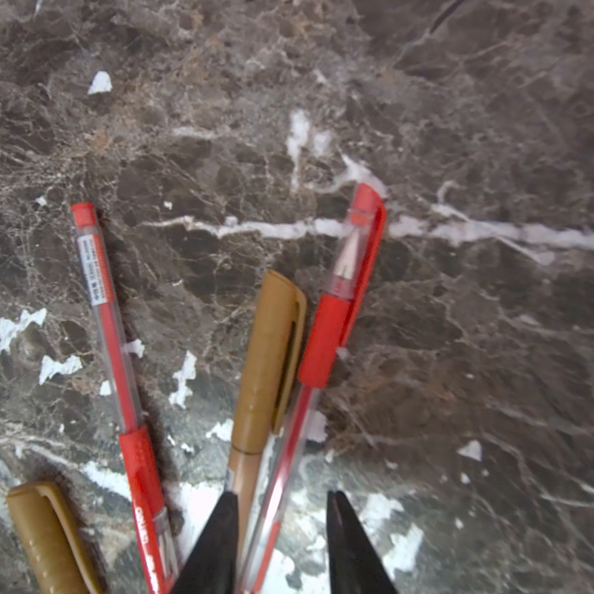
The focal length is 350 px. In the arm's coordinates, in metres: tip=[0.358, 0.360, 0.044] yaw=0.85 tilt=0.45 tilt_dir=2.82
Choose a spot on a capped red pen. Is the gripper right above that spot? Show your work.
Capped red pen: at (298, 431)
Spot straight below the gripper: (291, 431)
Gap right in the image ≈ 0.001 m
Gap up in the image ≈ 0.000 m
Image right, in the arm's axes = (cos(yaw), sin(yaw)) = (cos(0.85), sin(0.85)) = (0.660, 0.751)
Image up, in the arm's axes = (-sin(yaw), cos(yaw)) = (-0.751, 0.660)
Move = gap right × image right + gap up × image up = 0.001 × (0.660, 0.751) + 0.000 × (-0.751, 0.660) = (0.001, 0.001) m
Target = tip + move = (0.358, 0.360) + (0.001, 0.001) = (0.359, 0.361) m
Length of the move = √(0.001² + 0.001²) = 0.001 m
Lined up (within 0.02 m)? 0.001 < 0.02, so yes
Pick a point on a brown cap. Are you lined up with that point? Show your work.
Brown cap: at (270, 359)
Spot straight below the gripper: (291, 431)
Gap right in the image ≈ -0.007 m
Gap up in the image ≈ 0.025 m
Image right, in the arm's axes = (cos(yaw), sin(yaw)) = (cos(0.85), sin(0.85)) = (0.660, 0.751)
Image up, in the arm's axes = (-sin(yaw), cos(yaw)) = (-0.751, 0.660)
Move = gap right × image right + gap up × image up = -0.007 × (0.660, 0.751) + 0.025 × (-0.751, 0.660) = (-0.023, 0.011) m
Target = tip + move = (0.358, 0.360) + (-0.023, 0.011) = (0.335, 0.371) m
Length of the move = √((-0.023)² + 0.011²) = 0.025 m
Lined up (within 0.02 m)? 0.025 ≥ 0.02, so no
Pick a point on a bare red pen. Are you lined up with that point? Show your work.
Bare red pen: at (108, 323)
Spot straight below the gripper: (291, 431)
Gap right in the image ≈ -0.071 m
Gap up in the image ≈ 0.034 m
Image right, in the arm's axes = (cos(yaw), sin(yaw)) = (cos(0.85), sin(0.85)) = (0.660, 0.751)
Image up, in the arm's axes = (-sin(yaw), cos(yaw)) = (-0.751, 0.660)
Move = gap right × image right + gap up × image up = -0.071 × (0.660, 0.751) + 0.034 × (-0.751, 0.660) = (-0.072, -0.031) m
Target = tip + move = (0.358, 0.360) + (-0.072, -0.031) = (0.286, 0.329) m
Length of the move = √((-0.072)² + (-0.031)²) = 0.078 m
Lined up (within 0.02 m)? 0.078 ≥ 0.02, so no
